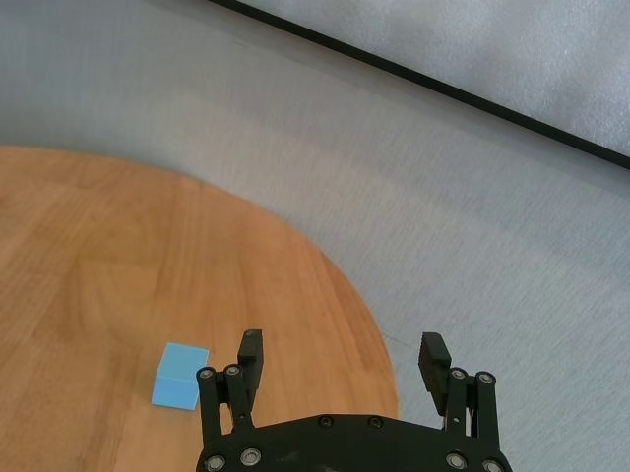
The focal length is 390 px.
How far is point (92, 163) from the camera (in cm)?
52.2
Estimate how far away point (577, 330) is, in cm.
52.0
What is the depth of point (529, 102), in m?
0.418
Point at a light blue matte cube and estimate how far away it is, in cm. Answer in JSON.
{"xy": [175, 388], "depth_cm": 25.8}
